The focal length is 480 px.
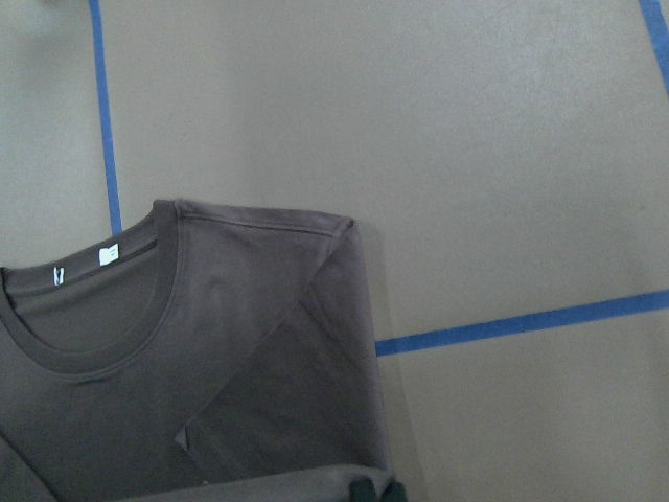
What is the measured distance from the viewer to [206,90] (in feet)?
1.238

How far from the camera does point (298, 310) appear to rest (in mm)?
328

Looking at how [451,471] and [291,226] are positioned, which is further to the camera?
[291,226]

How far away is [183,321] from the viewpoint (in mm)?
356

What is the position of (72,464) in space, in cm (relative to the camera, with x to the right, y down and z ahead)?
(-20.3, 16.6, 37.2)

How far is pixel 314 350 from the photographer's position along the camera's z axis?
32.1 centimetres

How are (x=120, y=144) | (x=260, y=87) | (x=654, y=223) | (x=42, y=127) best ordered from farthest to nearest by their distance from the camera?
(x=42, y=127) → (x=120, y=144) → (x=260, y=87) → (x=654, y=223)

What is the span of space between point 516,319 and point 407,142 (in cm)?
13.3

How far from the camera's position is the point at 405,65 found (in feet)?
1.083

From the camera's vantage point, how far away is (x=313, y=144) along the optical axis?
343 mm

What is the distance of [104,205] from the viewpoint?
39.5cm

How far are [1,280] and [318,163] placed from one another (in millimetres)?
298

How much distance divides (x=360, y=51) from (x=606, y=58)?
15.7cm

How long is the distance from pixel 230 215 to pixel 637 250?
0.262 metres

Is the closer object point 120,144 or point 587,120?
point 587,120

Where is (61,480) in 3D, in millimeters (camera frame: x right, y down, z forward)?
(-213, 179, 373)

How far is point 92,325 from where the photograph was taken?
382 mm

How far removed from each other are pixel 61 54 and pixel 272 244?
0.279 m

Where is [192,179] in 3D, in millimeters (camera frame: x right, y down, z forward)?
(-110, -54, 371)

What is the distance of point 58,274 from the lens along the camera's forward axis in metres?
0.398

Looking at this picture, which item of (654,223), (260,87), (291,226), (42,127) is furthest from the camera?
(42,127)

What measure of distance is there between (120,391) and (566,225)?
333mm

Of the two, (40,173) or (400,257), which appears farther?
(40,173)
